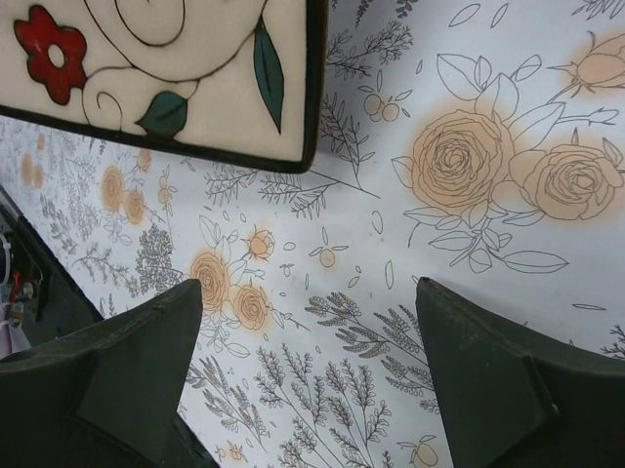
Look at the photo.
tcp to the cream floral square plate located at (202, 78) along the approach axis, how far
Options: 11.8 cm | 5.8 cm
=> 5.8 cm
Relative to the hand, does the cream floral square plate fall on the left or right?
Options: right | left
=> left
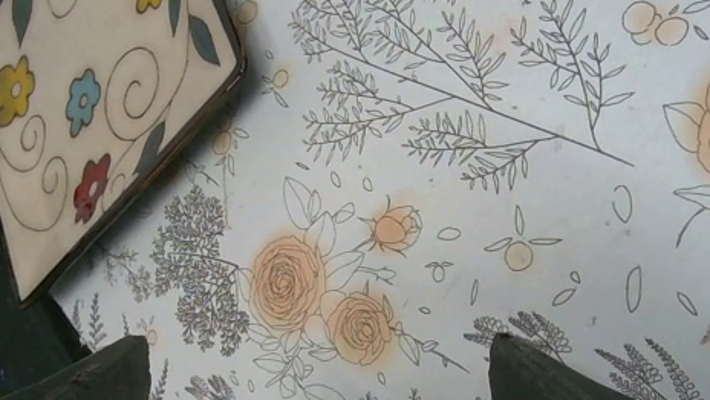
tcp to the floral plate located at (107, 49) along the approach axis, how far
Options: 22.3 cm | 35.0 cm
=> 22.3 cm
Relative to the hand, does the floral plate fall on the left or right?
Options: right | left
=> left
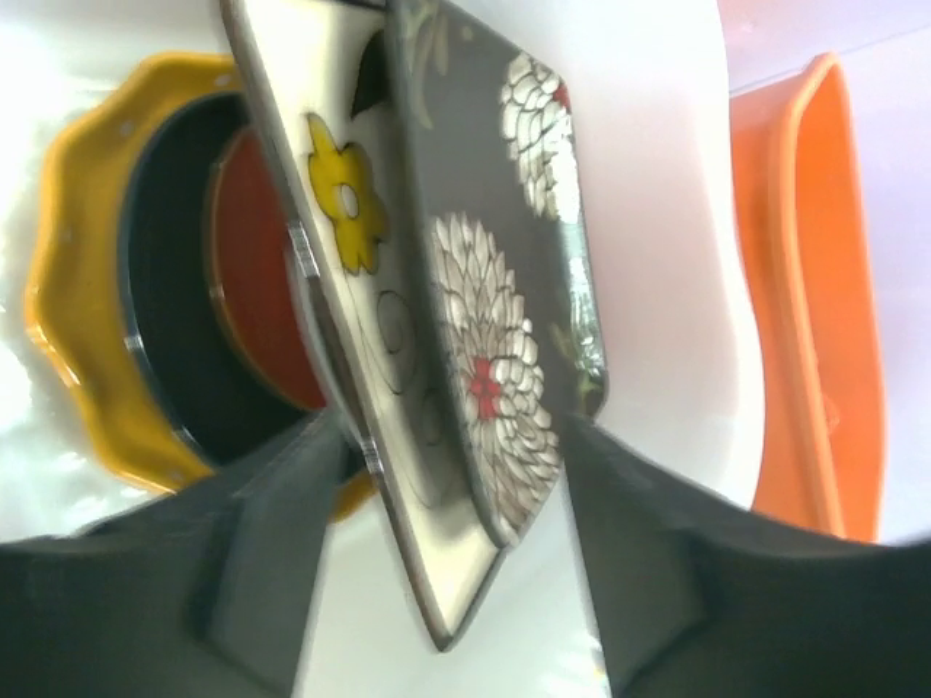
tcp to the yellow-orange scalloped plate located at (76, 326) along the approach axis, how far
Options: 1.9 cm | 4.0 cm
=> 4.0 cm
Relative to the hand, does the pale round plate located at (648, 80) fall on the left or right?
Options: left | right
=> right
